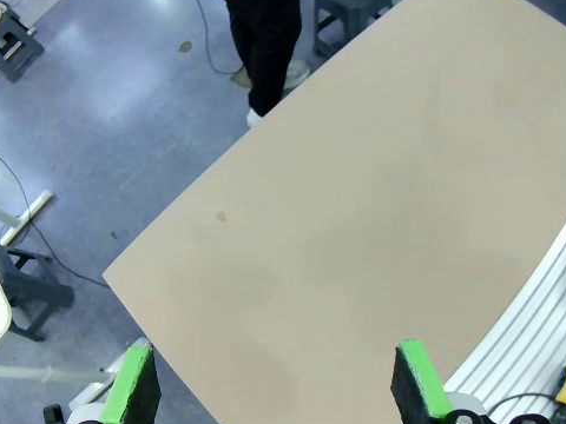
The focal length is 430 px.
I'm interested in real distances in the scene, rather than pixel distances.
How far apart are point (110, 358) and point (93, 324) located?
18.0 cm

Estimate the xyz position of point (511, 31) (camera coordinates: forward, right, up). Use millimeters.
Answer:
(871, 551, 445)

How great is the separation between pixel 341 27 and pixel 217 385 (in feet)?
6.217

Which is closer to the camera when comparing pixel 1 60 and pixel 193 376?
pixel 193 376

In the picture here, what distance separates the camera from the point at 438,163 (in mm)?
780

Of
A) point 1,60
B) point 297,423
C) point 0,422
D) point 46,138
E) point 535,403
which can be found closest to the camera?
point 297,423

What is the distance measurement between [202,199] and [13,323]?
145.2cm

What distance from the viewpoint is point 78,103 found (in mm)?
2257

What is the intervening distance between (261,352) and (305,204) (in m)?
0.283

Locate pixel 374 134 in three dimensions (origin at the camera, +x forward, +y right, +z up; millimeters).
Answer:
(825, 180, 154)

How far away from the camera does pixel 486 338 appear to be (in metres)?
0.770

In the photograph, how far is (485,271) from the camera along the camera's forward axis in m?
0.689

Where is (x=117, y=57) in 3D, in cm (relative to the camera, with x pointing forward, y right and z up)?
(233.3, -98.9, 94.6)

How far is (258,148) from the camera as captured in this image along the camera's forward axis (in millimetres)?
858

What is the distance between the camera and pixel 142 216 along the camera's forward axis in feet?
6.179

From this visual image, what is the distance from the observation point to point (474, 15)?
35.62 inches

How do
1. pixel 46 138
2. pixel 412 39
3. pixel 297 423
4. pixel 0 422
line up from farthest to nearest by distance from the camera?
pixel 46 138, pixel 0 422, pixel 412 39, pixel 297 423

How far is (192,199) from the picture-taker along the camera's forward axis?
33.12 inches

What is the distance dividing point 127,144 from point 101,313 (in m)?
0.856

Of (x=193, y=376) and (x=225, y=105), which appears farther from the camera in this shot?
(x=225, y=105)

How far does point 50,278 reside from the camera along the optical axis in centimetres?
186.5

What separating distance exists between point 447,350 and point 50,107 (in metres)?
2.530

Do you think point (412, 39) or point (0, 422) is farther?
point (0, 422)
